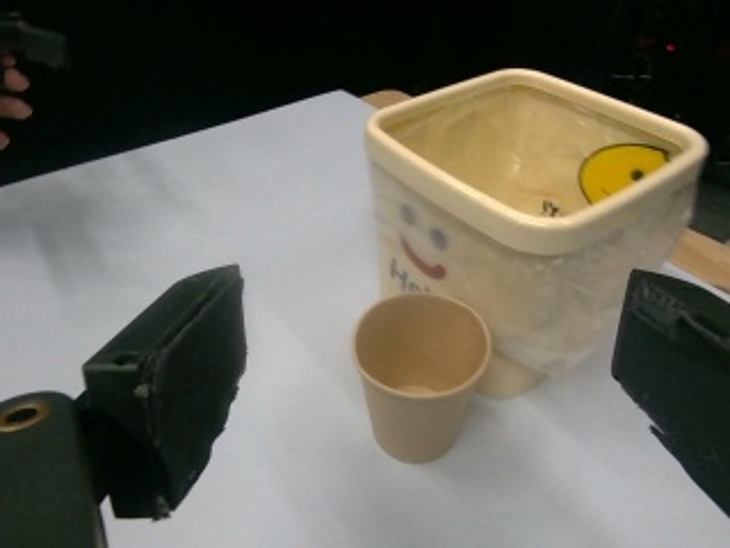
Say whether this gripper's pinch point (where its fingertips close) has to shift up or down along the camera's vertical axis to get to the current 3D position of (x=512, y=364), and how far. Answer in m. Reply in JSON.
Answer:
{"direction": "down", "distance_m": 0.049}

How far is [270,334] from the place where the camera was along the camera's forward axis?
0.38 meters

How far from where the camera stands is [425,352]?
314mm

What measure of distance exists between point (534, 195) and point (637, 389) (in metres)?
0.34

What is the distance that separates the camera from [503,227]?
233 mm

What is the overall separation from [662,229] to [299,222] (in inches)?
12.30

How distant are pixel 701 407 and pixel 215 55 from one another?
3.165 ft

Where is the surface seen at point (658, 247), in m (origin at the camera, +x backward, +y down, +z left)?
(-0.275, -0.015, -0.166)

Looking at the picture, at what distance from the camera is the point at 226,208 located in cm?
50.2

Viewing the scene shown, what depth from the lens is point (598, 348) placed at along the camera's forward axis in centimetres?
35.6

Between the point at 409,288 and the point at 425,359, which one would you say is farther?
the point at 409,288

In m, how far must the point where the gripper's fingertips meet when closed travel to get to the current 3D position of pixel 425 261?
0.20

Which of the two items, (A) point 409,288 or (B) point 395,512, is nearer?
(B) point 395,512

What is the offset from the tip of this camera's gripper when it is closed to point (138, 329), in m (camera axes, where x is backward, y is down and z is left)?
(0.041, 0.001, 0.044)

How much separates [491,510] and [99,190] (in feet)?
1.60

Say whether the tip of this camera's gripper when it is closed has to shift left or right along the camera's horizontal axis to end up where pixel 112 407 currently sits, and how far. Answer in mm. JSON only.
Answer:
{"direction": "left", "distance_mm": 44}

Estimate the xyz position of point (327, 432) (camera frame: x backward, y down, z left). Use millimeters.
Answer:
(-313, 100, 24)

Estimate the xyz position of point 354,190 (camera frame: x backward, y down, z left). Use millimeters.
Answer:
(-521, -87, 10)

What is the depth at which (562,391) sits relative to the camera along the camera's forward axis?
33.0 cm

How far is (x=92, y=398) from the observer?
62 mm

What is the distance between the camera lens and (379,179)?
313 mm

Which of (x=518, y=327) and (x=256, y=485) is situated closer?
(x=518, y=327)

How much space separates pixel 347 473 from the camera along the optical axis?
293mm

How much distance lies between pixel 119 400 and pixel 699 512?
0.32 metres

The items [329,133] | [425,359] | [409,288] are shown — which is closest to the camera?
[425,359]

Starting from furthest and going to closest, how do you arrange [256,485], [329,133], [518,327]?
1. [329,133]
2. [256,485]
3. [518,327]

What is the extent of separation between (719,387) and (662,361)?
0.01m
